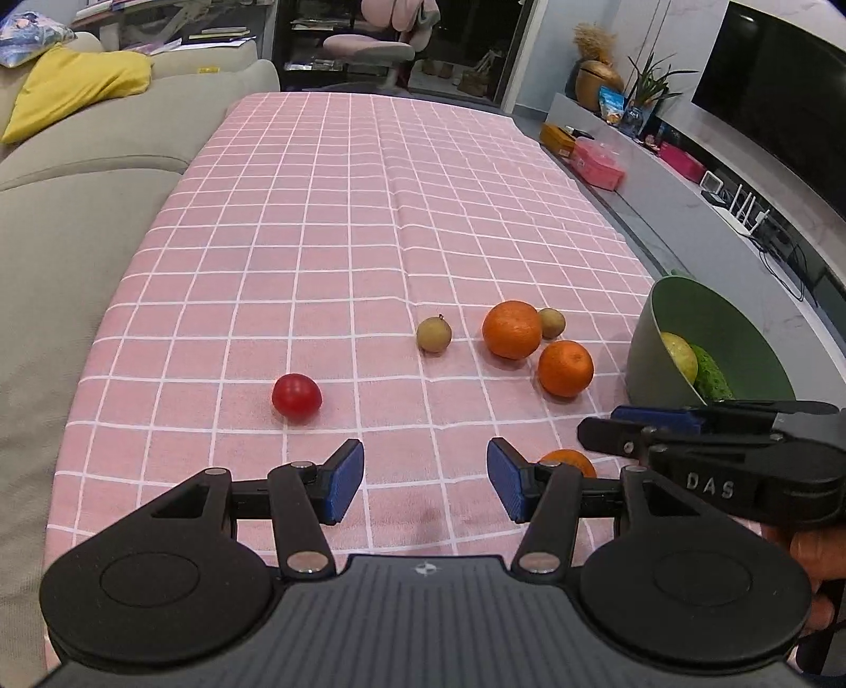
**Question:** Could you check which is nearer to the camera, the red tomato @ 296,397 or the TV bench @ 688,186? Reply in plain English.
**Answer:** The red tomato is closer.

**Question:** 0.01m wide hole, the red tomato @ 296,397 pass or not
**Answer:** No.

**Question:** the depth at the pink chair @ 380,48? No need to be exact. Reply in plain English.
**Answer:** It's about 1.5m away.

